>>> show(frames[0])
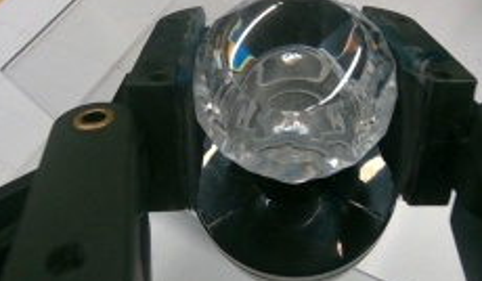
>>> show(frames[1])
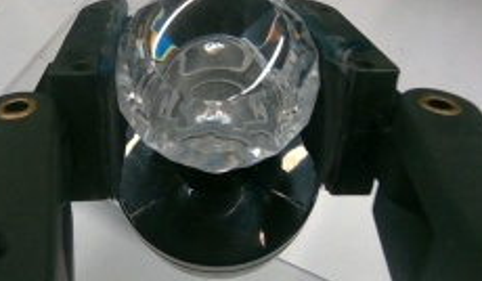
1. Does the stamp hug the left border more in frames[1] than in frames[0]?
yes
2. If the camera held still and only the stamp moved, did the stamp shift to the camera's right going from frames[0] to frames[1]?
no
